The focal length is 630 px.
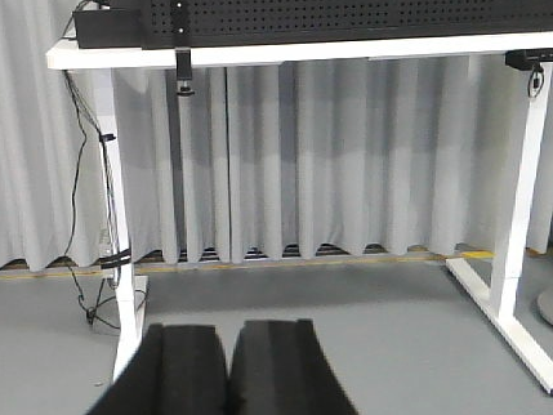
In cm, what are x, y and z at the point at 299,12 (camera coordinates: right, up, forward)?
(4.3, 36.7, 120.5)

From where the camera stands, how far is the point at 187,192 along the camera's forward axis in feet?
6.616

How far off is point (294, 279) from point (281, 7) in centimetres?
108.5

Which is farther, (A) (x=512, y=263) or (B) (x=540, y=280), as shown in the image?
(B) (x=540, y=280)

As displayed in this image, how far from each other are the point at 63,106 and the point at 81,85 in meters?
0.095

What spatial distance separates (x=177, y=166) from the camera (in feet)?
6.555

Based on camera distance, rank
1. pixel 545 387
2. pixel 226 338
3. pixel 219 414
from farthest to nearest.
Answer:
pixel 226 338 > pixel 545 387 > pixel 219 414

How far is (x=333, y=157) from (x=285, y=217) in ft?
0.830

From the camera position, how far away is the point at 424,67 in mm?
2001

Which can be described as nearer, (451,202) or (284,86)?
(284,86)

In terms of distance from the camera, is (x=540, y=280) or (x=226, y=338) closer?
(x=226, y=338)

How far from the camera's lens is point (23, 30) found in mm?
1825

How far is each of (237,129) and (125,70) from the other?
1.253 ft

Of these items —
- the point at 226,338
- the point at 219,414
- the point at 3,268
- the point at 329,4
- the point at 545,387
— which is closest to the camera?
the point at 219,414

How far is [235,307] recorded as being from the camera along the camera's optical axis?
1.921m

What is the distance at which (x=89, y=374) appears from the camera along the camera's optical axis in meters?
1.591

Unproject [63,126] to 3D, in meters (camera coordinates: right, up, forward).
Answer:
(-0.650, 0.247, 1.911)

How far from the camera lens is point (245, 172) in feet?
6.714

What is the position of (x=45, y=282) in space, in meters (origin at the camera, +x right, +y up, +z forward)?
(-0.746, -0.245, 2.022)

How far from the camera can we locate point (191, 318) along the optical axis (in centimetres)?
185.2

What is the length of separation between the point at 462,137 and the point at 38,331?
4.663 ft

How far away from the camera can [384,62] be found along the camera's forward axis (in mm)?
1975

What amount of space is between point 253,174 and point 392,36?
2.944ft
